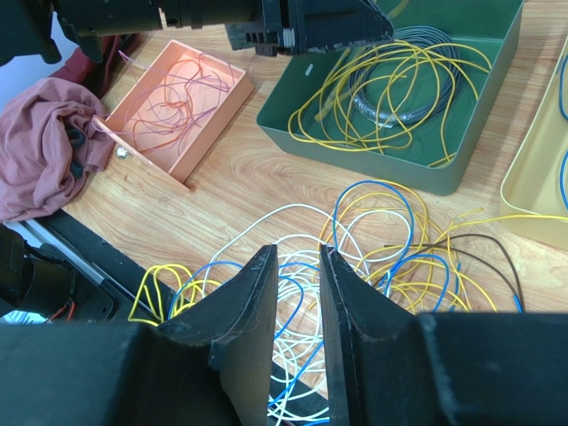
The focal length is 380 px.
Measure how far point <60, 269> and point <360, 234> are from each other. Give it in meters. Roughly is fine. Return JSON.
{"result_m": 0.38}
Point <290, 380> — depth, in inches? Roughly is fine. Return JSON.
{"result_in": 13}
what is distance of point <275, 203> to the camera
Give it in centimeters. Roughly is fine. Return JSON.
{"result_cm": 42}
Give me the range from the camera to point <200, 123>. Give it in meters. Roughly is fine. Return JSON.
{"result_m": 0.52}
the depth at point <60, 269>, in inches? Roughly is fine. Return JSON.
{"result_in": 19}
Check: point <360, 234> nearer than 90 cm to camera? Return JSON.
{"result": true}
